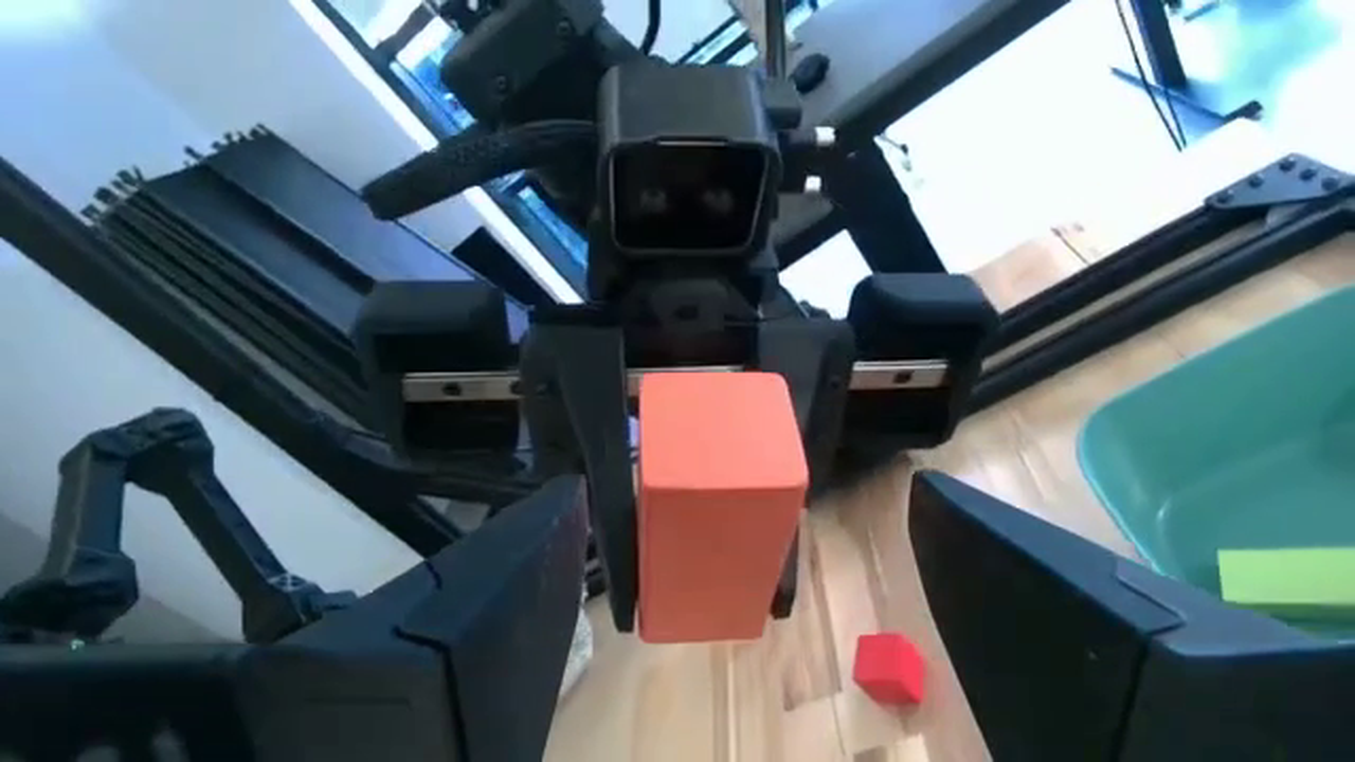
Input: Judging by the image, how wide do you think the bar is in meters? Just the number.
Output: 0.032
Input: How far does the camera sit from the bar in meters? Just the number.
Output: 0.130
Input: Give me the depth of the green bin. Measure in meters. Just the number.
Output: 0.379
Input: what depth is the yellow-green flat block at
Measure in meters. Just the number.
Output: 0.315
